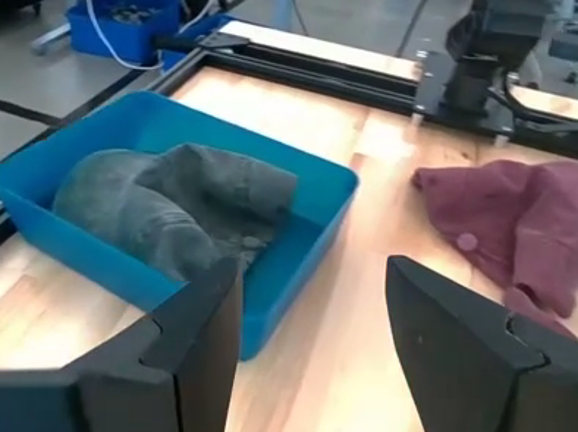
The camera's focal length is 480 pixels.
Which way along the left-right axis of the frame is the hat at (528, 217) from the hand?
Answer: Right.
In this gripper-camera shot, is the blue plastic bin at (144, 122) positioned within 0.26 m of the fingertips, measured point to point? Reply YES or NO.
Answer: NO.
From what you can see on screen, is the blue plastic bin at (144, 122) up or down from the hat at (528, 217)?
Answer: Up.
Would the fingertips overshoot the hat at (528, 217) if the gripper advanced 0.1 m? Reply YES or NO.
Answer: NO.
